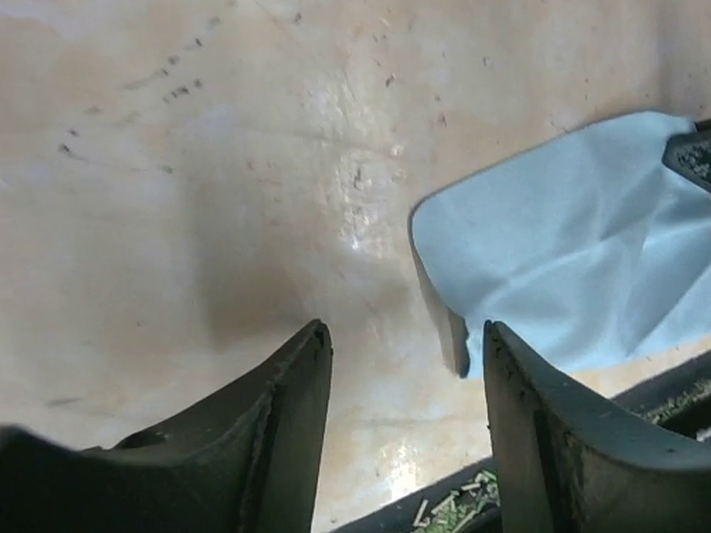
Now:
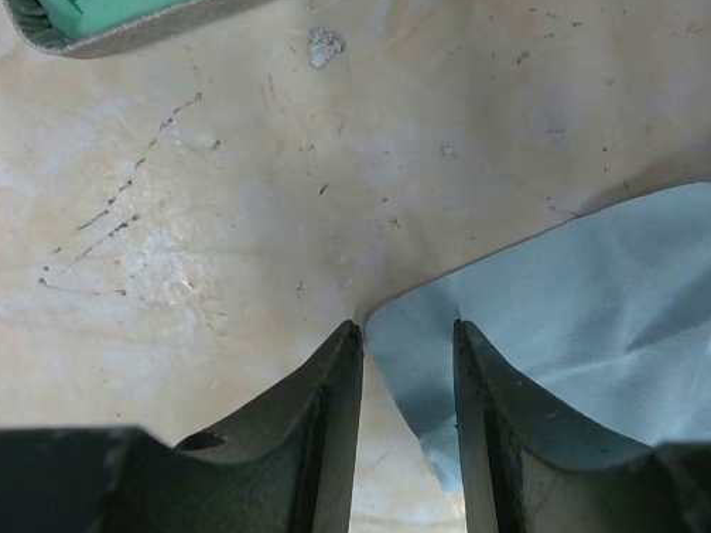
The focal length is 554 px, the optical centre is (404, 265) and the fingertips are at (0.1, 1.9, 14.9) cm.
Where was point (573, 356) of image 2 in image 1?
[562, 247]
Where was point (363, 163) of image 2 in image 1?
[425, 61]
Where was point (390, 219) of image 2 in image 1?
[440, 117]
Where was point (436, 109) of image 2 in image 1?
[483, 24]
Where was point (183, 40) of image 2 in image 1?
out of view
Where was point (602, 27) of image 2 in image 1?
out of view
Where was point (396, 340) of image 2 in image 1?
[435, 233]
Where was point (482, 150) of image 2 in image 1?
[511, 66]
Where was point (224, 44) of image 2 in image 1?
out of view
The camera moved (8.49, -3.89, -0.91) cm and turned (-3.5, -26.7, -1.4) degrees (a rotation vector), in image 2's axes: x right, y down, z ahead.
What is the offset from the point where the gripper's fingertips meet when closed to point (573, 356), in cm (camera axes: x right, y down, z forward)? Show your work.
Same point in image 1: (562, 247)
Lens distortion: small
Without the rotation = (562, 247) rotated by (3.5, 26.7, 1.4) degrees = (917, 210)
Disparity in x = 917 - 573 = 344 px
Pixels from centre = 917 - 404 = 513 px
Depth = (focal length * move right - pixels from centre * move ahead) / disparity = (554 * 8.49 - 513 * (-0.91)) / 344 = (4703.46 - (-466.83)) / 344 = 5170.29 / 344 = 15.0 cm
Right of the camera = (x - centre x) * depth / focal length = (573 - 404) * 15.0 / 554 = 4.6 cm
Down from the camera = (y - centre y) * depth / focal length = (356 - 265) * 15.0 / 554 = 2.5 cm
Offset = (right, down, depth) - fingertips = (4.6, 2.5, 15.0) - (0.1, 1.9, 14.9) = (4.5, 0.6, 0.1) cm
Between the fingers? maybe
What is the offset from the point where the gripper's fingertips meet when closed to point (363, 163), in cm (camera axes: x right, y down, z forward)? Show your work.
Same point in image 1: (425, 61)
Lens distortion: small
Without the rotation = (425, 61) rotated by (3.5, 26.7, 1.4) degrees = (721, -8)
Disparity in x = 721 - 363 = 358 px
Pixels from centre = 721 - 404 = 317 px
Depth = (focal length * move right - pixels from centre * move ahead) / disparity = (554 * 8.49 - 317 * (-0.91)) / 358 = (4703.46 - (-288.47)) / 358 = 4991.93 / 358 = 13.9 cm
Right of the camera = (x - centre x) * depth / focal length = (363 - 404) * 13.9 / 554 = -1.0 cm
Down from the camera = (y - centre y) * depth / focal length = (163 - 265) * 13.9 / 554 = -2.6 cm
Offset = (right, down, depth) - fingertips = (-1.0, -2.6, 13.9) - (0.1, 1.9, 14.9) = (-1.1, -4.5, -1.0) cm
Between the fingers? no
